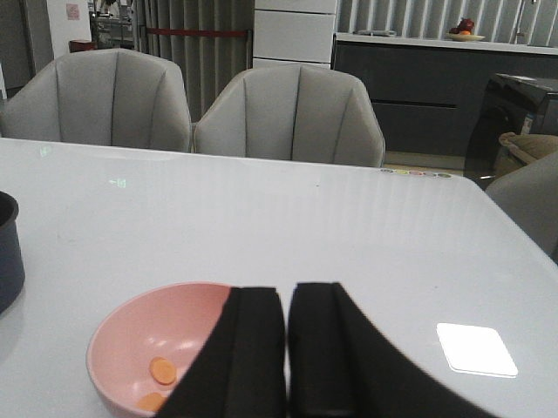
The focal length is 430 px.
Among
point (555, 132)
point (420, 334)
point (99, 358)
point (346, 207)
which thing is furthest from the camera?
point (555, 132)

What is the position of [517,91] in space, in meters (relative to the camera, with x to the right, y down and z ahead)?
(0.968, -0.431, 1.741)

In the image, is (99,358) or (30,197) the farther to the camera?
(30,197)

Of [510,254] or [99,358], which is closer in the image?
[99,358]

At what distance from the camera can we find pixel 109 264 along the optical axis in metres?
0.486

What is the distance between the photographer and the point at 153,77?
114.5cm

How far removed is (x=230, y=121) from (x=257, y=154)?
0.373 ft

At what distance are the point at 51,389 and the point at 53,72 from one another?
1.032 m

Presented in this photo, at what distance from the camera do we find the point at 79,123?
117.1cm

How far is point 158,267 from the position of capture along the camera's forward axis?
48.8 cm

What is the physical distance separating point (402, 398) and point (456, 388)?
0.336 metres

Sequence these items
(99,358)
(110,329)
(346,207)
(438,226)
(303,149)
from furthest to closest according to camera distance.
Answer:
(303,149) > (346,207) > (438,226) > (110,329) > (99,358)

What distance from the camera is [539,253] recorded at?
578mm

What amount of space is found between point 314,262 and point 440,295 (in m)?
0.145

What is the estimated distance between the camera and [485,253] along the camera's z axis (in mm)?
568

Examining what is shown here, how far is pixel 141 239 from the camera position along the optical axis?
54.6 cm

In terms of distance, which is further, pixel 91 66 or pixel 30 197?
pixel 91 66

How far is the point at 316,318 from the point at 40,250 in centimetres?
49.6

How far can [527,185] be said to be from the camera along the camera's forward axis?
73.6 cm

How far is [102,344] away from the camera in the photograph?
0.305 meters

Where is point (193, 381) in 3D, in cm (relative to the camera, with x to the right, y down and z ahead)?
(-1.4, 3.1, 7.4)

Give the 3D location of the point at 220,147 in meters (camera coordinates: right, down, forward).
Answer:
(-0.144, -0.132, 1.098)

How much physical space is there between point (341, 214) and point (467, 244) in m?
0.178
